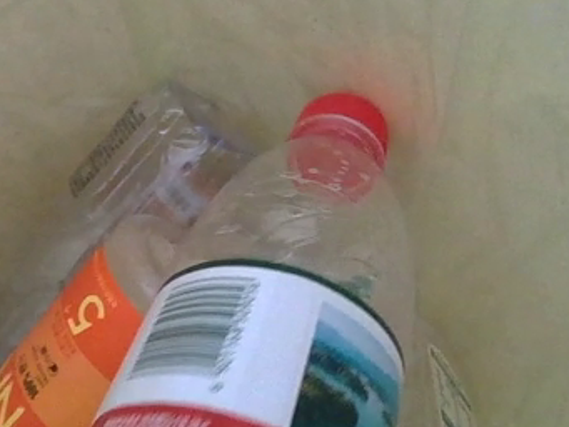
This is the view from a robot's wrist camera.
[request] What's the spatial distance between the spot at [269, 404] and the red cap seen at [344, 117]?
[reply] 11.6 centimeters
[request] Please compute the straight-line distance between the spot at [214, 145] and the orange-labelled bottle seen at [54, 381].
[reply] 11.1 centimeters
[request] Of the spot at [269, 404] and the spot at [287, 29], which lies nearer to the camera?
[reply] the spot at [269, 404]
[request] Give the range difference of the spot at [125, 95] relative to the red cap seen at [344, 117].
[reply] 5.9 centimeters
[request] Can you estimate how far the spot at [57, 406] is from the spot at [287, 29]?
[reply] 13.8 centimeters
